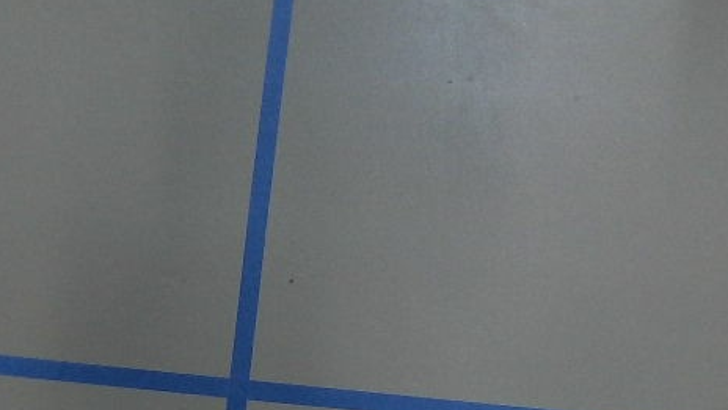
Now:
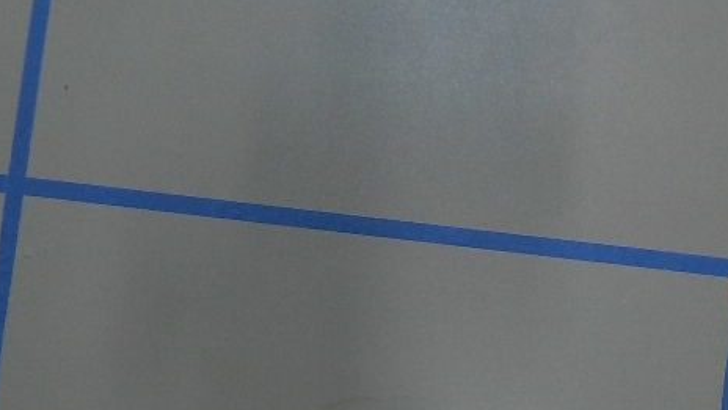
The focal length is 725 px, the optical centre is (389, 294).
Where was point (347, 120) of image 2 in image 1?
[596, 312]
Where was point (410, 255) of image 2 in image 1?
out of view
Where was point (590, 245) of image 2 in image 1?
out of view
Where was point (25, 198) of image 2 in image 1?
[249, 402]
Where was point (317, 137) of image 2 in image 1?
[565, 331]
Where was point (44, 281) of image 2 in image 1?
out of view
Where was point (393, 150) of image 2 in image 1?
[646, 343]
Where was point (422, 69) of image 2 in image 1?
[675, 257]
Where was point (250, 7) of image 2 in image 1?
[488, 192]
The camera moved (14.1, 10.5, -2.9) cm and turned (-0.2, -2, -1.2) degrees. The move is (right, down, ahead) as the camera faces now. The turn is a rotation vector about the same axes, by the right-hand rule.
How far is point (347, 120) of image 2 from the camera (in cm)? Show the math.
Match in image 1: (596, 312)
Lens distortion: small
With the camera's turn undone = (596, 312) rotated by (0.2, 2, 1.2) degrees = (623, 314)
Disparity in x = 623 - 347 = 276 px
Pixels from centre = 623 - 389 = 234 px
Depth = (focal length * move right - pixels from centre * move ahead) / disparity = (725 * 14.1 - 234 * (-2.9)) / 276 = (10222.5 - (-678.6)) / 276 = 10901.1 / 276 = 39.5 cm
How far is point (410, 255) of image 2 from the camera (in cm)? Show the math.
Match in image 1: out of view, so can't triangulate
Depth by eye ≈ 39.2 cm
